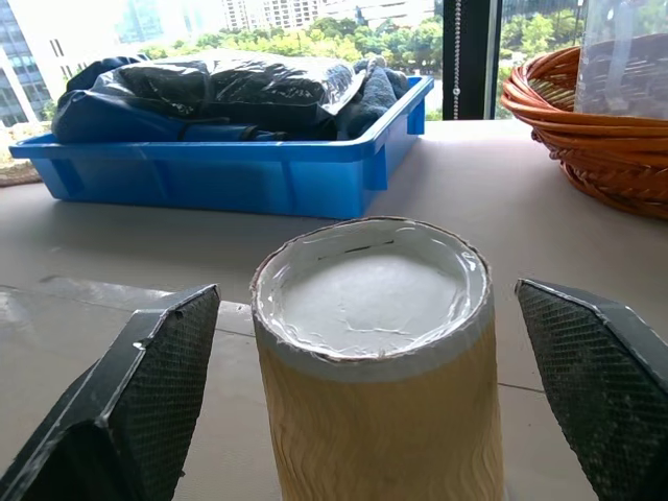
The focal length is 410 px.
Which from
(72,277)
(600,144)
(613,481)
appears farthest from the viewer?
(72,277)

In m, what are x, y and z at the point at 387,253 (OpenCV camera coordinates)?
(0.014, 0.000, 0.099)

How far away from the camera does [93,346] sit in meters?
0.212

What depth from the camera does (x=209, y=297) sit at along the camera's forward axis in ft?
0.321

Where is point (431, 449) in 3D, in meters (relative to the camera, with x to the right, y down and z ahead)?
(0.021, 0.039, 0.081)

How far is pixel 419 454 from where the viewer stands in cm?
8.1

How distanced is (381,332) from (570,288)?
44mm

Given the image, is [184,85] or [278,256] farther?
[184,85]

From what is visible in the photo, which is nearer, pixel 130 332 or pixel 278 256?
pixel 130 332

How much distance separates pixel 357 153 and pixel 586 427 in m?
0.198

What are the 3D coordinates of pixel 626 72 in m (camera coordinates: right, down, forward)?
(0.166, -0.100, 0.225)

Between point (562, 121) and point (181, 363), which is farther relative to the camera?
point (562, 121)

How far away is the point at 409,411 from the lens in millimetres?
76

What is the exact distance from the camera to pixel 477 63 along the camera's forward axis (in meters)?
0.629

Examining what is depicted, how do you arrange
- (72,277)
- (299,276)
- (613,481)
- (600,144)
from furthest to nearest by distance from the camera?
(72,277) > (600,144) > (299,276) > (613,481)

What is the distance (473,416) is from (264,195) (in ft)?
0.808

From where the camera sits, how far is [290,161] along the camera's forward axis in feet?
0.881

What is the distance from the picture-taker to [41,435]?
0.184 ft

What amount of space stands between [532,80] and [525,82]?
0.115 feet

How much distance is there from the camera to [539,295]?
91mm

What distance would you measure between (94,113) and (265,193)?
0.539 feet

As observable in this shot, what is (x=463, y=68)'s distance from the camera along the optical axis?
63.5 cm

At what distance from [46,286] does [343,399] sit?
0.282 meters
